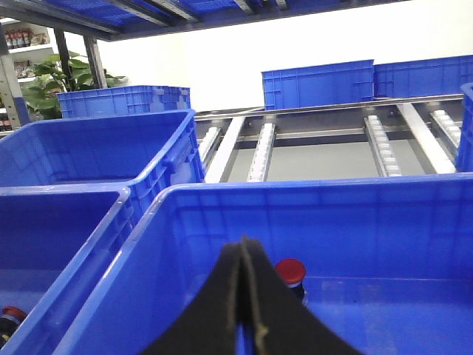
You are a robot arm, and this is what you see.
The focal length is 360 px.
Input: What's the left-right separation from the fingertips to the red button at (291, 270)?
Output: right 0.066 meters
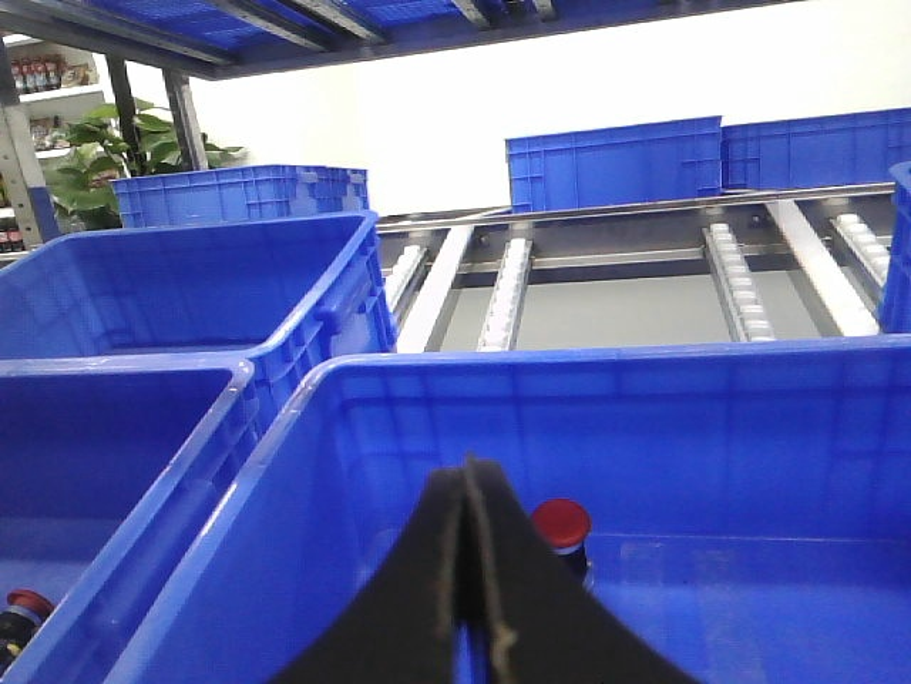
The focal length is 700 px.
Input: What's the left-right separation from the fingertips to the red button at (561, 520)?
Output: right 0.066 meters
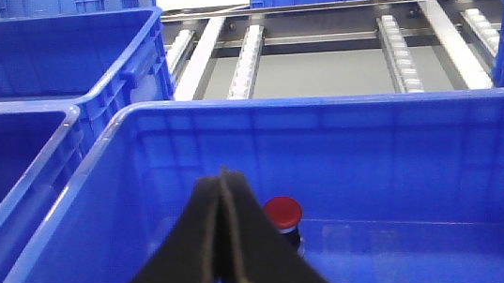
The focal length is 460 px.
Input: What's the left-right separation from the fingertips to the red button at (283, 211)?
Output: right 0.066 meters
